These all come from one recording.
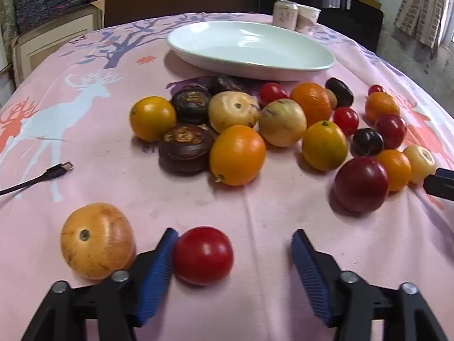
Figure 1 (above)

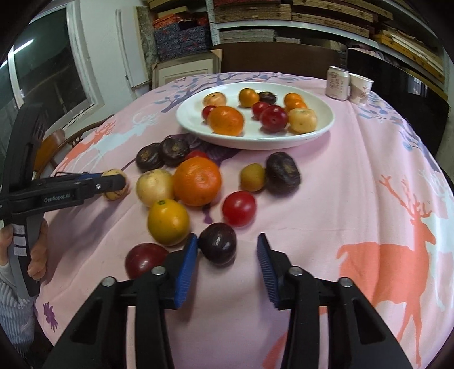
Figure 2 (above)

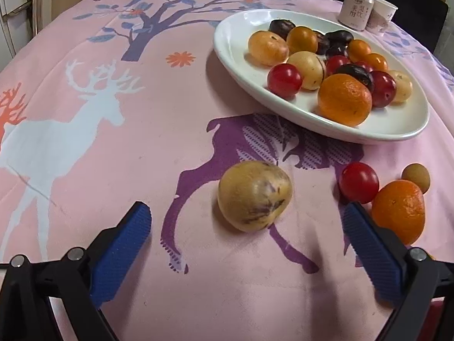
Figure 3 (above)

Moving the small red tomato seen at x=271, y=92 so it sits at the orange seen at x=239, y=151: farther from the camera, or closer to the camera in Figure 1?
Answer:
Closer
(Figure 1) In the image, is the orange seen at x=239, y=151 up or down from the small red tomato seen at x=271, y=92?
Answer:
Down
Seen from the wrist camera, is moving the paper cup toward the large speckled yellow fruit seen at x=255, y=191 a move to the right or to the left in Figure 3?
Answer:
Left
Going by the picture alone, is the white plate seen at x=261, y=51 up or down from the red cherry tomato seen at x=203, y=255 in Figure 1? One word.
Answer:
Up
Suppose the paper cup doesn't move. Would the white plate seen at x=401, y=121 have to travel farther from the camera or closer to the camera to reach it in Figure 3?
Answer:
Farther
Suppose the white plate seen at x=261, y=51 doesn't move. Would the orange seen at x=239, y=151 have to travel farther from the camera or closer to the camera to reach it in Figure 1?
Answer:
Farther
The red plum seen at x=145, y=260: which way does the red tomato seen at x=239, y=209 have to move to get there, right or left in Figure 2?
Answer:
Left
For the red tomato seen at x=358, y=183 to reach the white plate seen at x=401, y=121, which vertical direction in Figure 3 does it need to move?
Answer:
Up
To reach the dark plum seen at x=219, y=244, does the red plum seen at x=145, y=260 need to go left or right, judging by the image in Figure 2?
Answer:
Right
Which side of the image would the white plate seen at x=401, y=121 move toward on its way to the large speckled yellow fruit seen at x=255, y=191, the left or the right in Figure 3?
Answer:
Left
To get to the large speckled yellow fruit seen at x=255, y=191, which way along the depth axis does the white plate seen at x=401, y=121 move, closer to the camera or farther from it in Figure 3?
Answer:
Closer
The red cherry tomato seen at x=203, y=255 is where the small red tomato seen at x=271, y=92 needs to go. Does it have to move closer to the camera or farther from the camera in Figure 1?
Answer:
Closer
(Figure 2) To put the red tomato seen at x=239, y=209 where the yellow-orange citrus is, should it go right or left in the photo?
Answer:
Left
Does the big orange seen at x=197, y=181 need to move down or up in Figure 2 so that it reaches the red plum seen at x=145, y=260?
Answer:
Down
